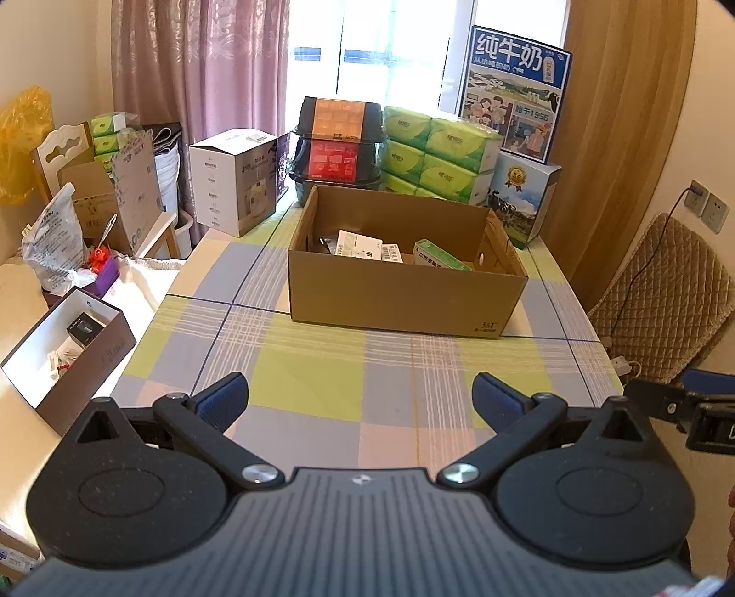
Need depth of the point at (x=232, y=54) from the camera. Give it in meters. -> 1.228
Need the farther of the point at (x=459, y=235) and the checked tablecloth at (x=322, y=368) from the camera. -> point at (x=459, y=235)
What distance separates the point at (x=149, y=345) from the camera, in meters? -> 0.437
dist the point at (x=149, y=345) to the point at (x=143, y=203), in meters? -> 1.007
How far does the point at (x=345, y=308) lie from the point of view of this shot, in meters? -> 0.492
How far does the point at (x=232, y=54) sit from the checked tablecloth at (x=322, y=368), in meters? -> 1.531
